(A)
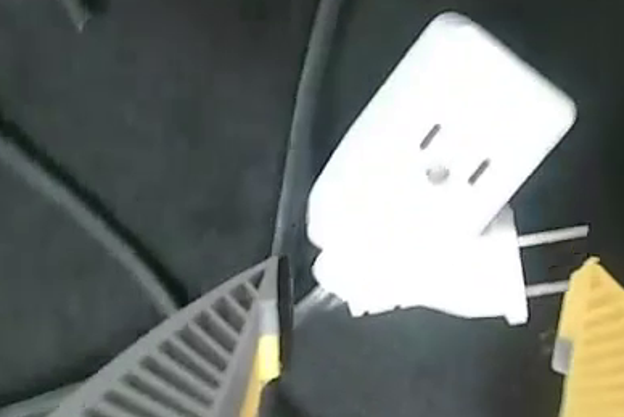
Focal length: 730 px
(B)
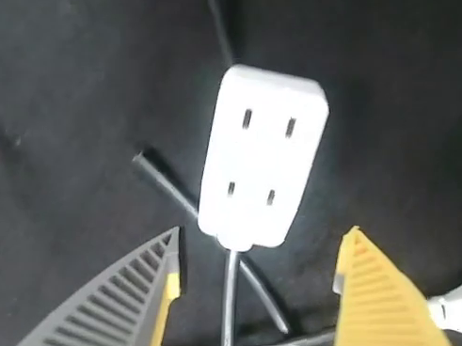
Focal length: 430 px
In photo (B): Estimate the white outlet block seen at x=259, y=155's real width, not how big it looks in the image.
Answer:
2.9 cm, roughly.
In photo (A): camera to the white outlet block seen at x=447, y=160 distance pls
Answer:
Looks like 14.5 cm.
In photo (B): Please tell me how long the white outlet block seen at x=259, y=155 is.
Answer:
around 5.6 cm
